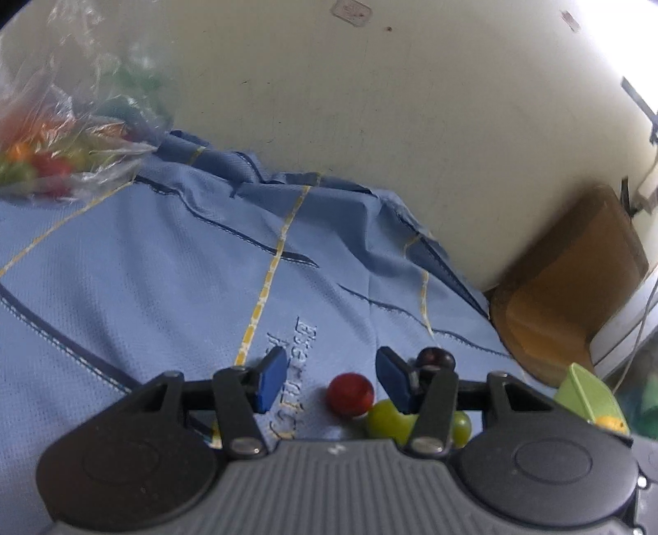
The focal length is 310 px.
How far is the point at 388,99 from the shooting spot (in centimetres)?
26.3

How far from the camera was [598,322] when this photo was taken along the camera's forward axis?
1.567 feet

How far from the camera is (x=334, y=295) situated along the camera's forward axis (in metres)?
0.242

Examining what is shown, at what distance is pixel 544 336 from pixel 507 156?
31.9cm

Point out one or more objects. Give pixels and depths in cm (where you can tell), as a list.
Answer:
- red fruit [350,394]: 15.3 cm
- green grape [384,419]: 14.6 cm
- dark grape [434,357]: 21.4 cm
- blue cloth [144,268]: 16.1 cm
- green container [588,390]

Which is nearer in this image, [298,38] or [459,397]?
[459,397]

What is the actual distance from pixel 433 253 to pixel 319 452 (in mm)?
334

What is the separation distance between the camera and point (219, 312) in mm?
173

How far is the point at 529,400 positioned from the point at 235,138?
12.74 inches

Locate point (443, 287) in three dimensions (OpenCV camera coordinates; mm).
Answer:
(122, 6, 332)

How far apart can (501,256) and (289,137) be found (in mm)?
317

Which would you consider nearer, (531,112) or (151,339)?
(151,339)

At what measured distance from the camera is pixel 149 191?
0.700ft

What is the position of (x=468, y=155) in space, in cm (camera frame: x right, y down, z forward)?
(14.8, -14.2, 30.0)

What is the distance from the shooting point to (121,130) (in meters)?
0.179

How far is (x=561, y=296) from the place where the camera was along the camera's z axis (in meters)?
0.410

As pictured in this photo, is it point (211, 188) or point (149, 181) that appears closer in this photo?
point (149, 181)

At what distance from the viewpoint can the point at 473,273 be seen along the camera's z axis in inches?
15.95
